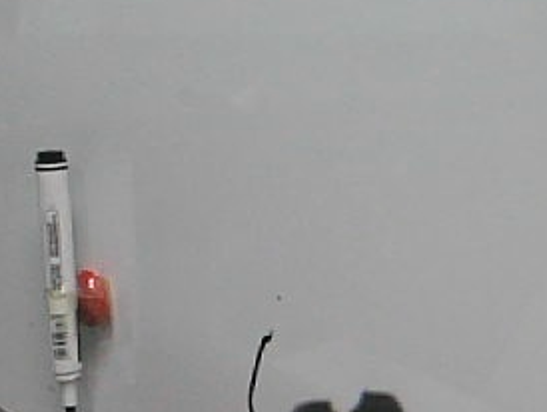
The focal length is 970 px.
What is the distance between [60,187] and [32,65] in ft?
0.229

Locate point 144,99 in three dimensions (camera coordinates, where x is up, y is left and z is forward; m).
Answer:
(0.050, 0.060, 0.466)

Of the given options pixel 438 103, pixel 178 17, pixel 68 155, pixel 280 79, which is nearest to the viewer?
pixel 438 103

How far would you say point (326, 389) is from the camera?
41.6cm

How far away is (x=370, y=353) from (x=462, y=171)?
89mm

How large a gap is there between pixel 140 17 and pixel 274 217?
117 mm

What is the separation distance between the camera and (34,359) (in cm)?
55.6

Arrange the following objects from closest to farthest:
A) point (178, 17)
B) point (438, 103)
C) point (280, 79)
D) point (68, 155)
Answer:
point (438, 103)
point (280, 79)
point (178, 17)
point (68, 155)

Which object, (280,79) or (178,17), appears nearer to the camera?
(280,79)

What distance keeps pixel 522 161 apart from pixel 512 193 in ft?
0.040

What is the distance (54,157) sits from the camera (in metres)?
0.497

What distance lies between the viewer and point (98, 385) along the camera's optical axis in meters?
0.521

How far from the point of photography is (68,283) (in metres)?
0.512

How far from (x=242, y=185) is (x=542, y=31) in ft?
0.516

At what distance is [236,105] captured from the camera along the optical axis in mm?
427

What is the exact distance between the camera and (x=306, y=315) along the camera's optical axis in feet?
1.369

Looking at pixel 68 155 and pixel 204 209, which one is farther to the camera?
pixel 68 155

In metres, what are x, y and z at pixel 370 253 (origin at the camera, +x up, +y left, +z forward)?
(-0.019, -0.039, 0.389)

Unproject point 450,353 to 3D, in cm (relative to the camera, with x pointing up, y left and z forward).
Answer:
(-5.6, -6.8, 37.0)

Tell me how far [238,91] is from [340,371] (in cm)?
12.7

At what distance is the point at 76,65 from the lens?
49.6 cm

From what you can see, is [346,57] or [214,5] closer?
[346,57]

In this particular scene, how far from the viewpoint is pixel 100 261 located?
1.661 ft
